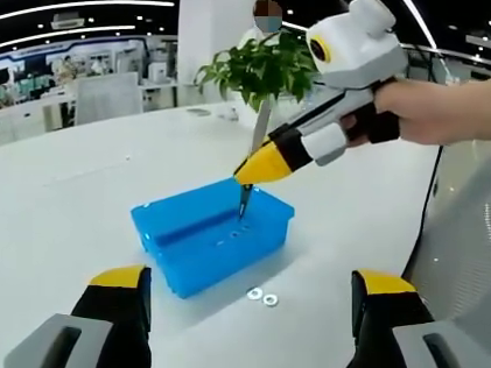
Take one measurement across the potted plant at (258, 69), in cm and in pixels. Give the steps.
Physical size: about 24.2 cm
Opposite edges: (236, 47), (288, 99)
Apparent size = sqrt((288 - 236)^2 + (99 - 47)^2) = 74 px
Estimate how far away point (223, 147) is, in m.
0.667
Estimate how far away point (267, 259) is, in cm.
28.1
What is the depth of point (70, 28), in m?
3.506
